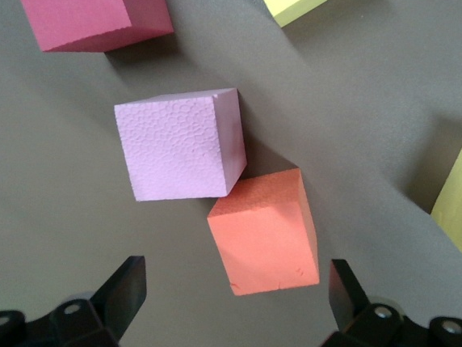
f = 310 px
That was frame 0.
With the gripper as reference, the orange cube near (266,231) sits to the right.
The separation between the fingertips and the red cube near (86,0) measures 16.8cm.
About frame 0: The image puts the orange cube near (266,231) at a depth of 19.4cm.
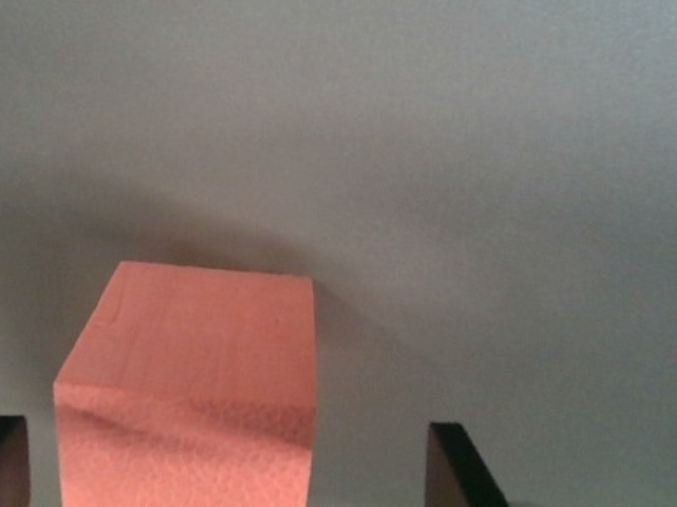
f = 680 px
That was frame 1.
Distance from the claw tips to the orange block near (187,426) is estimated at 2.7cm.
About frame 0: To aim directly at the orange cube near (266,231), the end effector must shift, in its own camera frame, up.
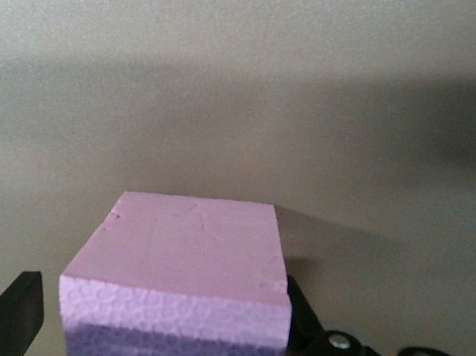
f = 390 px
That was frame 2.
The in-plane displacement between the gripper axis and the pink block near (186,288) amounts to 1.1cm to the right and 3.2cm up.
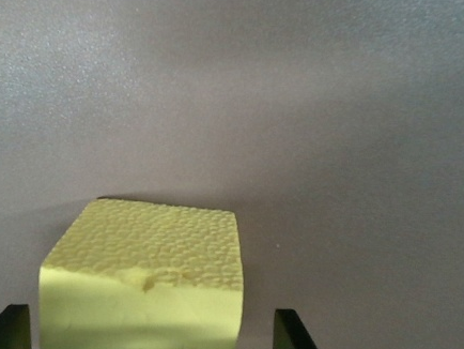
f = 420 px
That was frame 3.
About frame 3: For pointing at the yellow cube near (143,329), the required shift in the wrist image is up.
